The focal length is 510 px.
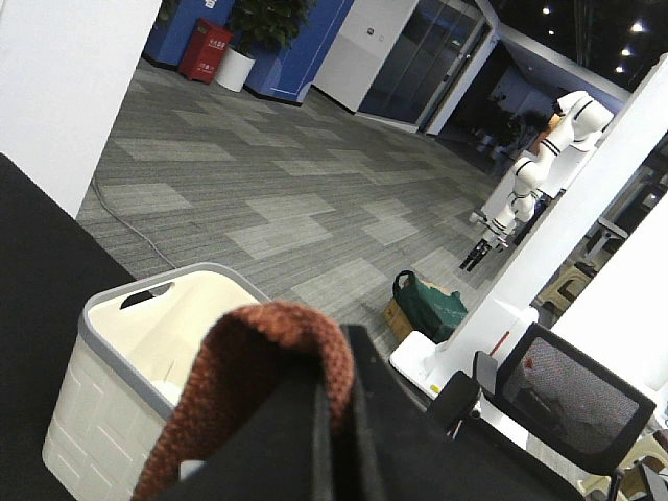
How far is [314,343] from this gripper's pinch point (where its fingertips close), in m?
0.02

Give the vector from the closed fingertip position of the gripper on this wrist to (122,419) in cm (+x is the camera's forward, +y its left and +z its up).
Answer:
(43.4, 22.3, -17.3)

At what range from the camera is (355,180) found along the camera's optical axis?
4.67m

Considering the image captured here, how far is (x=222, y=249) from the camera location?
103.16 inches

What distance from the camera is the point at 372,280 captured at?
125.10 inches

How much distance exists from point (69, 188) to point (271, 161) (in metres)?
2.74

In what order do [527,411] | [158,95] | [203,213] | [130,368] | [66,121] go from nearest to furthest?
[130,368]
[66,121]
[527,411]
[203,213]
[158,95]

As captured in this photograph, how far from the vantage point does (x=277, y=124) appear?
192.57 inches

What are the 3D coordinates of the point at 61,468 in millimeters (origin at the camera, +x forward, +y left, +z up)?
(590, 308, -273)

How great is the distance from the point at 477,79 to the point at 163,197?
18.568ft

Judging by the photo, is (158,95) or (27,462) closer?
(27,462)

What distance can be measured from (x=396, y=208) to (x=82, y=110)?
3.55 m

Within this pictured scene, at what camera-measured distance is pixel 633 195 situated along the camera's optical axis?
476.7 centimetres

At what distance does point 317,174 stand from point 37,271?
352.0 cm

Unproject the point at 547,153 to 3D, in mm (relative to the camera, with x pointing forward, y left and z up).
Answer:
(1595, -662, 227)

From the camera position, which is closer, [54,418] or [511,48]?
[54,418]

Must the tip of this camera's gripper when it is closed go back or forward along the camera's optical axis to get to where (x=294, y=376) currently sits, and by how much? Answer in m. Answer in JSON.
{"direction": "back", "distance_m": 0.029}

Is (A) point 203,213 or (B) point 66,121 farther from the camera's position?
(A) point 203,213

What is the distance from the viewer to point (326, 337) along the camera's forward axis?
10.1cm

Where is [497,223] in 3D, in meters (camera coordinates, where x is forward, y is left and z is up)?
(1.789, -0.573, 0.013)

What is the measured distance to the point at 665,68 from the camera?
158.6 cm

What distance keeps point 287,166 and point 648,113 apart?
2821 millimetres

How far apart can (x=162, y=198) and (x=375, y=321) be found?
51.82 inches

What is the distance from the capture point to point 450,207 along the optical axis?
5.47m

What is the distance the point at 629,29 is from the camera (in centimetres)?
615.8

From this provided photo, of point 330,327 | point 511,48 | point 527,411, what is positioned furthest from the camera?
point 511,48

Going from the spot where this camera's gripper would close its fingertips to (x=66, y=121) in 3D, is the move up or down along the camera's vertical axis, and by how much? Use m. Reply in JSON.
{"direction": "up", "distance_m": 0.278}
